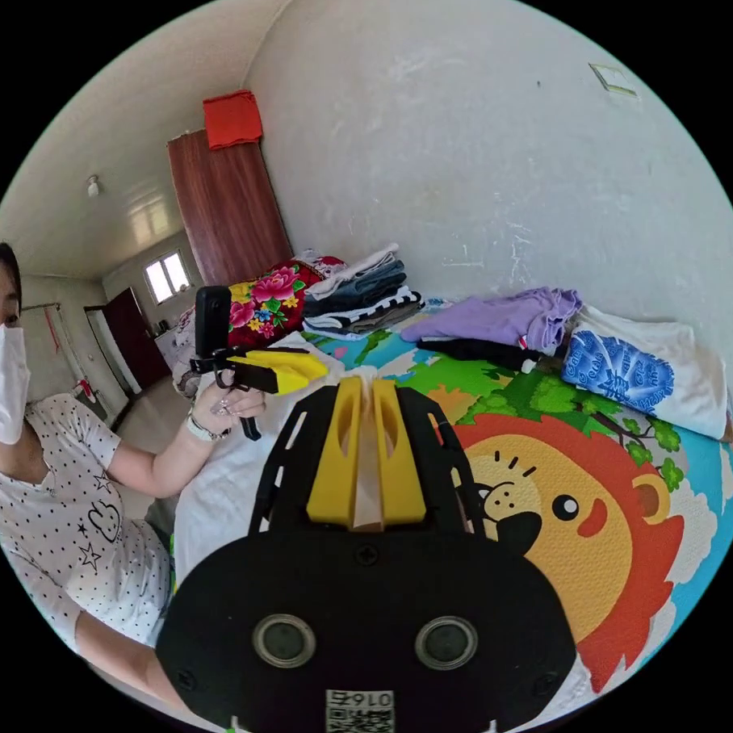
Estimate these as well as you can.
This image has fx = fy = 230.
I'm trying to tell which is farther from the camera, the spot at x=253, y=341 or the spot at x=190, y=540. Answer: The spot at x=253, y=341
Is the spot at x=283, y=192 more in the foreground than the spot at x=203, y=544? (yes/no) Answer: No
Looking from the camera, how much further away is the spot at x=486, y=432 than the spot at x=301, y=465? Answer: 0.287m
